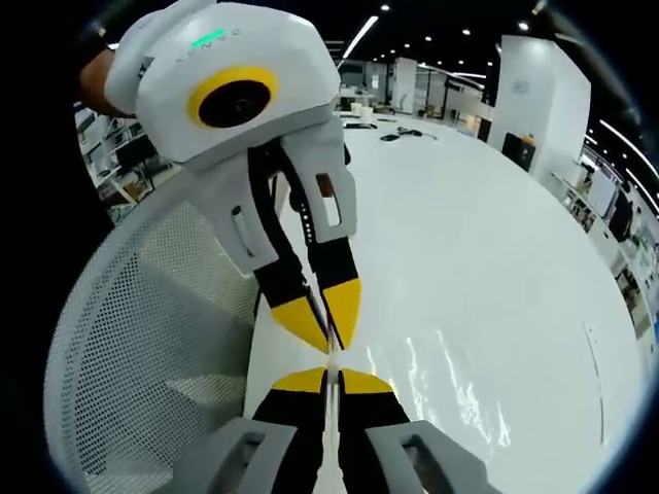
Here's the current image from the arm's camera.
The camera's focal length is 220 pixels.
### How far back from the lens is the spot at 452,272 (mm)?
I'd say 277 mm.

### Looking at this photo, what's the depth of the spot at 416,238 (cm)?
It's about 32.3 cm away.

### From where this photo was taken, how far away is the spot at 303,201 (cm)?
10.7 cm, roughly.

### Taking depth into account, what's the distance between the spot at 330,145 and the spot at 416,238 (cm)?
Around 26.7 cm.

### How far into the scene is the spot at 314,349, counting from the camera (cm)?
Its depth is about 20.7 cm.

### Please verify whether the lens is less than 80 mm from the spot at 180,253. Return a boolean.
False

